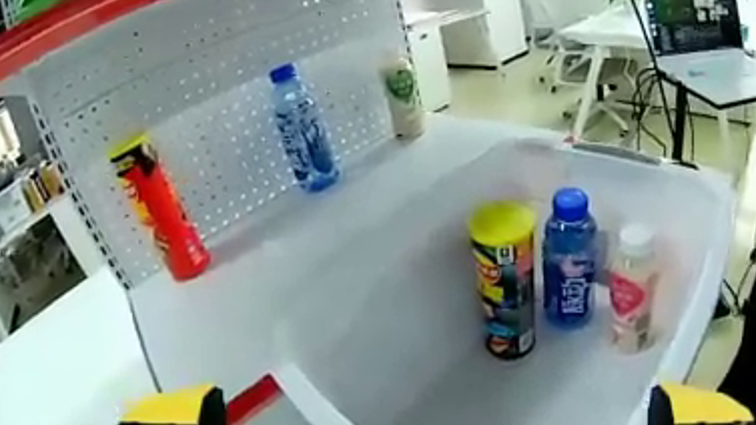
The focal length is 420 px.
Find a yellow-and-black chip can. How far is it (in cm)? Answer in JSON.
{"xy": [504, 279], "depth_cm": 43.7}
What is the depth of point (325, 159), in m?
0.67
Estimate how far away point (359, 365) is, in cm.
41.3
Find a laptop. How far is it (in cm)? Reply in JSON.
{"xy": [698, 23], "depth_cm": 87.6}
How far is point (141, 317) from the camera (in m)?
0.46
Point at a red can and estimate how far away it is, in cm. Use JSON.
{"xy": [159, 209], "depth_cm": 46.7}
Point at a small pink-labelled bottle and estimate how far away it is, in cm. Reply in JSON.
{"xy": [634, 287], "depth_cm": 42.2}
